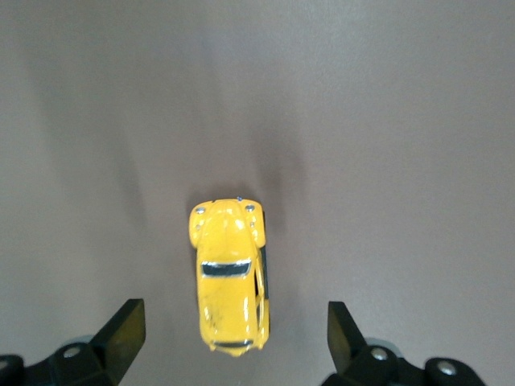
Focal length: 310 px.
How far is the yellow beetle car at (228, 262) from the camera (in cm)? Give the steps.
Physical size ≈ 10.0 cm
Edge pixels: (225, 198), (233, 355)
Apparent size = √((233 - 225)² + (355 - 198)²) = 157 px
Depth = focal length · physical size / apparent size = 310 · 10.0 / 157 = 19.7 cm
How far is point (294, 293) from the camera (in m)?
0.212
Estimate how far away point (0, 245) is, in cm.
21.4
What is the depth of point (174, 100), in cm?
19.5
